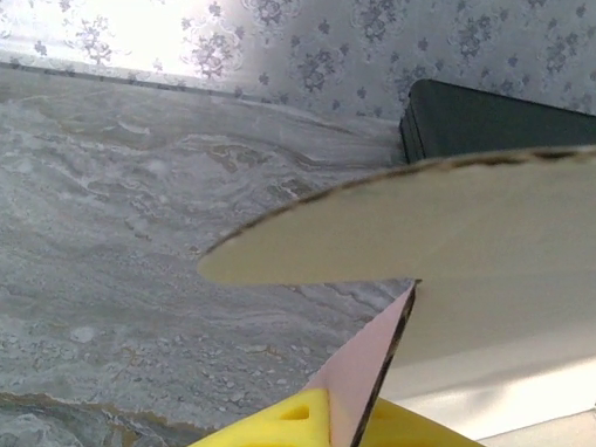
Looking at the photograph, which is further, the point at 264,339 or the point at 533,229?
the point at 264,339

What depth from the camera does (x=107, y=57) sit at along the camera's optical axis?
1.672 ft

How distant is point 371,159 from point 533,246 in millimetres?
388

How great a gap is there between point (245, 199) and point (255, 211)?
0.055 ft

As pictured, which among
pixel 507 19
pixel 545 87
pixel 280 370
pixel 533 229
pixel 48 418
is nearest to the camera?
pixel 533 229

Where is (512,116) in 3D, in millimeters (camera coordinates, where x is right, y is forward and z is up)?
(193, 407, 96)

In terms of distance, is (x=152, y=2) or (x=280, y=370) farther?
(x=152, y=2)

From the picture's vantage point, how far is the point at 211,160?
39.0 cm

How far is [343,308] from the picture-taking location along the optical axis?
0.269 meters

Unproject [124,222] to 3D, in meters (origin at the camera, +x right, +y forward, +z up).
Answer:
(-0.112, 0.304, 0.000)

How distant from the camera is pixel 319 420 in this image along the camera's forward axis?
2.95 inches

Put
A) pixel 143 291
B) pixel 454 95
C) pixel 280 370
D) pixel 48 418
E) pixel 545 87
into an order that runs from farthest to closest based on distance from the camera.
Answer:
pixel 545 87
pixel 454 95
pixel 143 291
pixel 280 370
pixel 48 418

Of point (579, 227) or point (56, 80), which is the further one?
point (56, 80)

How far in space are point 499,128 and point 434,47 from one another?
19.7 cm

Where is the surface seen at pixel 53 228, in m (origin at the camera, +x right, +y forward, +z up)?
(-0.149, 0.288, -0.004)

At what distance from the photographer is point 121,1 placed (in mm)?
480

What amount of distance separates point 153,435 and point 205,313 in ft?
0.239

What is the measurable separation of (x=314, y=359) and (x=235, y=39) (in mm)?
392

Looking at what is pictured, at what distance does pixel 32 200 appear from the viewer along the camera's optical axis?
309 millimetres

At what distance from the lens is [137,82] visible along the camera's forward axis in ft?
1.713

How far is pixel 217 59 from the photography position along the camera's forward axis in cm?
51.8

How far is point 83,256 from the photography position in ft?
0.893

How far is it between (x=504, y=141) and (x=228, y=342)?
0.860ft
